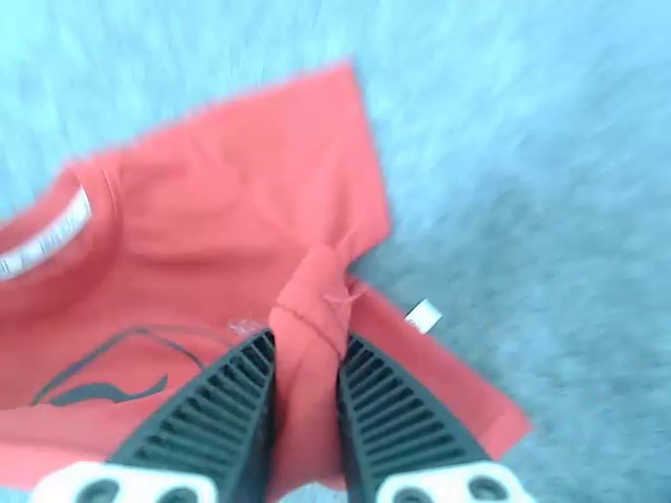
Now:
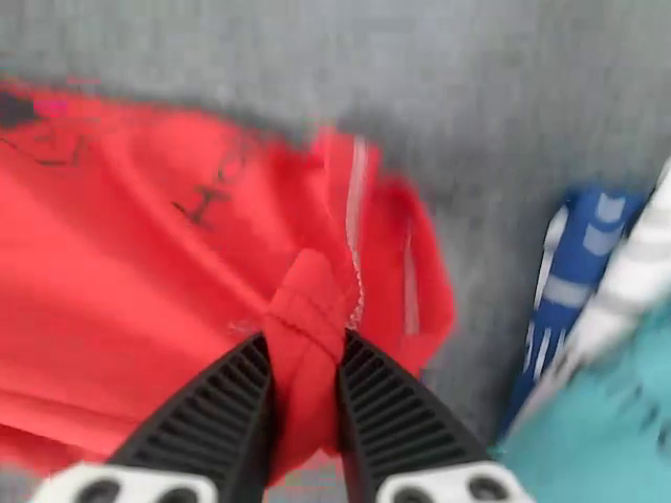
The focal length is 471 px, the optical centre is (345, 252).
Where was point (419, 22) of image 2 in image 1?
[628, 252]
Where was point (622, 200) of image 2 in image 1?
out of view
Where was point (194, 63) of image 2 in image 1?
[458, 248]
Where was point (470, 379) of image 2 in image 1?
out of view
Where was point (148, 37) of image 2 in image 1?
[431, 224]
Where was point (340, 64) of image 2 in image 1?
[564, 269]
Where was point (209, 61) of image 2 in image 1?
[469, 248]
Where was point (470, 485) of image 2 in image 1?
on the gripper
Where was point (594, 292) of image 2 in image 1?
out of view
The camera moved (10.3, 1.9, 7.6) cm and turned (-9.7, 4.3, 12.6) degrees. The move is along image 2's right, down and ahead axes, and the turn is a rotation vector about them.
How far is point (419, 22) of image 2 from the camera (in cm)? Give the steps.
Match in image 1: (628, 252)
Lens distortion: small
With the camera's turn undone = (628, 252) rotated by (9.7, -4.3, -12.6) degrees = (573, 116)
Disparity in x = 573 − 419 = 154 px
Pixels from centre = 573 − 345 = 228 px
Depth = (focal length × move right − pixels from centre × move ahead) / disparity = (471 × 10.3 − 228 × 7.6) / 154 = (4851.3 − 1732.8) / 154 = 3118.5 / 154 = 20.2 cm
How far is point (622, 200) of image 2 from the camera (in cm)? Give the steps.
Match in image 1: out of view, so can't triangulate
Estimated depth ≈ 19.3 cm
